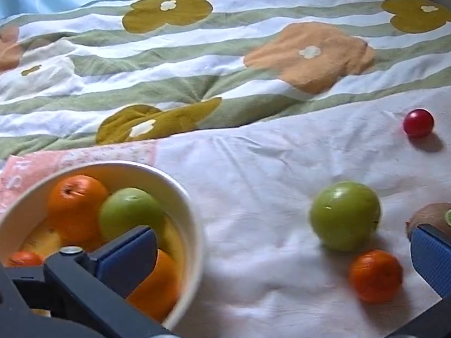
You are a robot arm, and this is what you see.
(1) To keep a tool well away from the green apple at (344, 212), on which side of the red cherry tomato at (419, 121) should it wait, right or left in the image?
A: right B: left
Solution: A
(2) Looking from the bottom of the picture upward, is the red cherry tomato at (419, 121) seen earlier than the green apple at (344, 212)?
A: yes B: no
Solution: B
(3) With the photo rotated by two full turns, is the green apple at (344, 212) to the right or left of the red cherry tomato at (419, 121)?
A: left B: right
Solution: A
